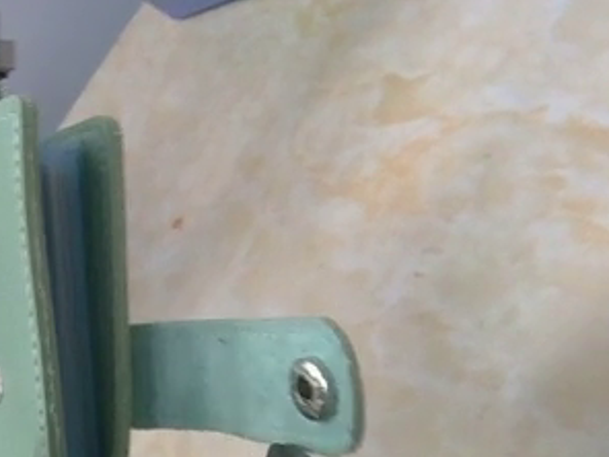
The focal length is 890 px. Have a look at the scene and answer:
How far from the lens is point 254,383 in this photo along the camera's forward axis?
14.4cm

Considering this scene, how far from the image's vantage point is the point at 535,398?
327 millimetres

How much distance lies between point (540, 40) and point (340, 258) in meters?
0.123

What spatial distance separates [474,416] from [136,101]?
38.7 centimetres

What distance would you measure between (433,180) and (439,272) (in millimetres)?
47

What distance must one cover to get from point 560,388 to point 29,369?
21.7 cm

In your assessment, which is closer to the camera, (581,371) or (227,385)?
(227,385)

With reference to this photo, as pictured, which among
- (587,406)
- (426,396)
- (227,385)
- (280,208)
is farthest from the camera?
(280,208)

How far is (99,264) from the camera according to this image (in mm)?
164

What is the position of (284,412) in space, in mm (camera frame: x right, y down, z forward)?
(-3, 29, 139)

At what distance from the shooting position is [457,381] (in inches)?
13.82

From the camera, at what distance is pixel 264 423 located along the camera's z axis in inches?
5.62

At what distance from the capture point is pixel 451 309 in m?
0.369

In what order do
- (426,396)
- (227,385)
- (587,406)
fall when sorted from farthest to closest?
(426,396)
(587,406)
(227,385)

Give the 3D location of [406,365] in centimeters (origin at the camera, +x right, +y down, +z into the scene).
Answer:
(4.0, 5.6, 37.2)

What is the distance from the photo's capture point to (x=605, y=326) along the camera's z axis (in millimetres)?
323

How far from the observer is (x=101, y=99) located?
684 mm

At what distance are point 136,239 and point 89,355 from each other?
1.311 ft

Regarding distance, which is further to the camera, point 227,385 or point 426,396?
point 426,396

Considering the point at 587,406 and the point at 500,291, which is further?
the point at 500,291

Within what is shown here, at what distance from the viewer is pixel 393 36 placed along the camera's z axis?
18.59 inches

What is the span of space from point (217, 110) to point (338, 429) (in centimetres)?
44.4

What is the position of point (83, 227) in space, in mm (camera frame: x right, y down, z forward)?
(-42, 0, 166)
